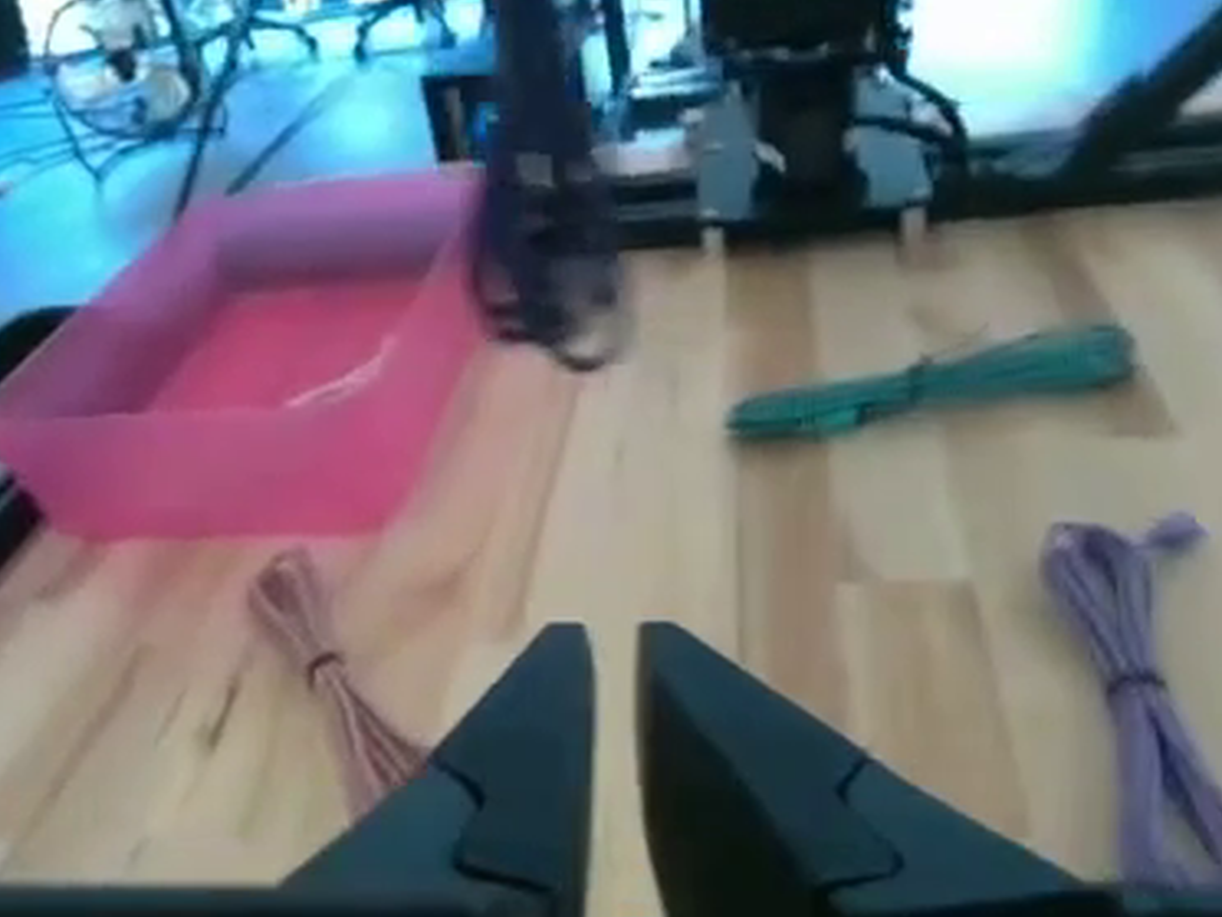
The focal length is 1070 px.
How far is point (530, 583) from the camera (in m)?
0.406
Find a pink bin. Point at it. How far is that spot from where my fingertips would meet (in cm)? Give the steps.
Where the fingertips would meet: at (618, 680), depth ~ 11.0 cm
Pink bin: at (231, 363), depth ~ 60.8 cm
Ahead = object depth - fingertip depth = 60.8 - 11.0 = 49.8 cm
Right of the fingertips ~ -17.5 cm
Down from the fingertips ~ -9.4 cm
Total distance = sqrt(ahead**2 + right**2 + down**2) = sqrt(49.8**2 + (-17.5)**2 + (-9.4)**2) = 53.6 cm
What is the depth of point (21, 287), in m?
3.279
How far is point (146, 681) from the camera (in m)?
0.400
